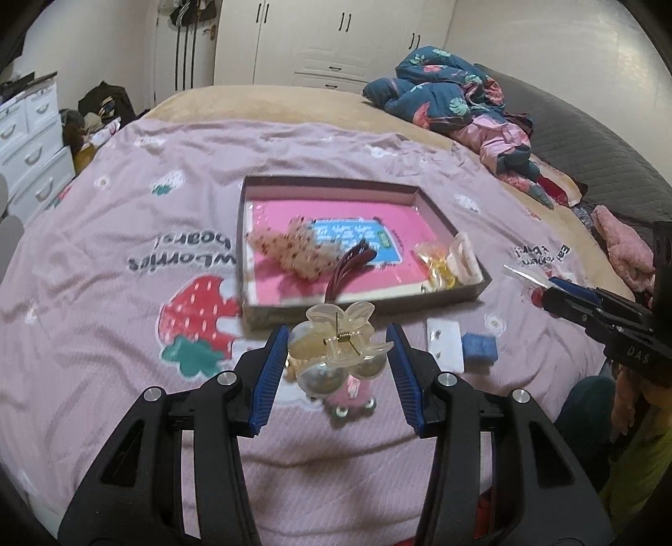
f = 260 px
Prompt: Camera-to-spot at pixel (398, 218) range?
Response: 41.4 cm

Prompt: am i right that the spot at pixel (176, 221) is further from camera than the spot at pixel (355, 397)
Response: yes

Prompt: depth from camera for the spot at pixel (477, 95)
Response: 96.3 cm

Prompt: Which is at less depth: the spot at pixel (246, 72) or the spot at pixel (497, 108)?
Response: the spot at pixel (497, 108)

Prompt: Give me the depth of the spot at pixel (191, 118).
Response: 65.1 cm

